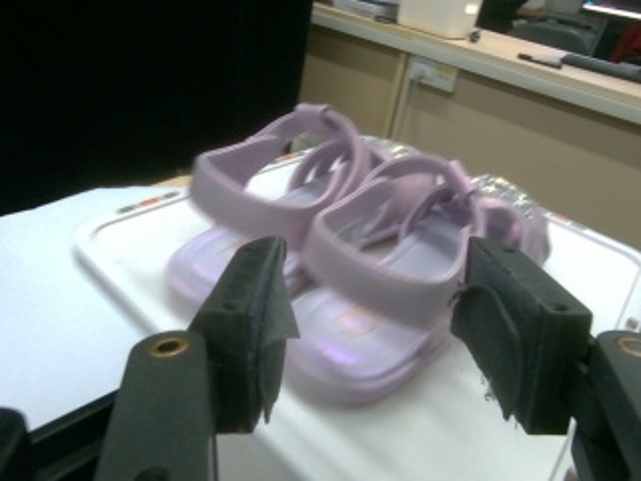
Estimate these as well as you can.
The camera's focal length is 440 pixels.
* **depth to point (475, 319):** 9.3 centimeters
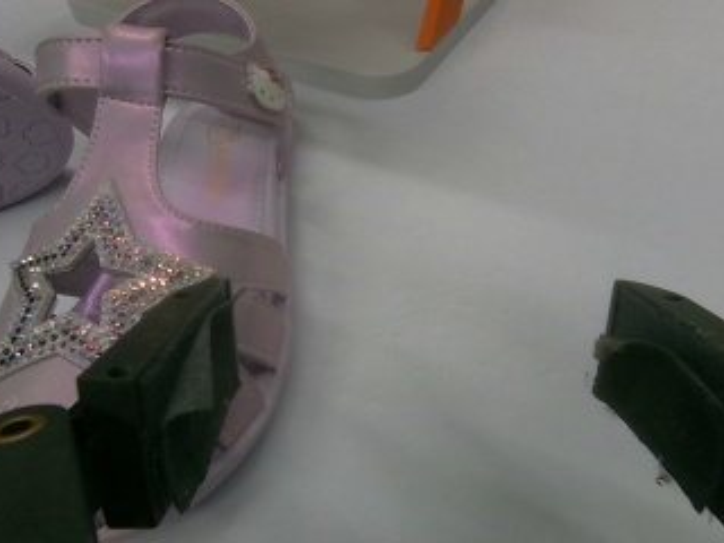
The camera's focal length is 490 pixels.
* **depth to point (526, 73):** 24.5 centimeters
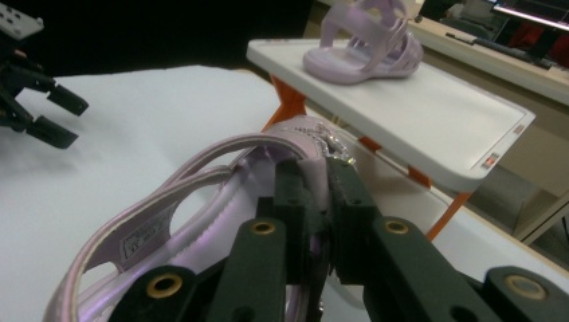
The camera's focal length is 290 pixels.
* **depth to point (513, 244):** 41.5 centimeters
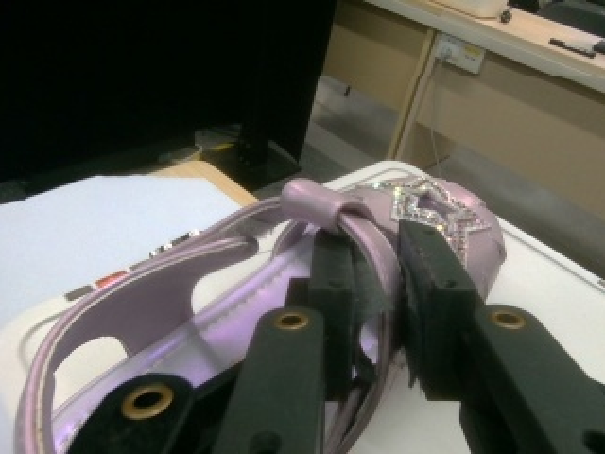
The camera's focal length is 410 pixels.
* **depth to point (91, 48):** 101.3 centimeters
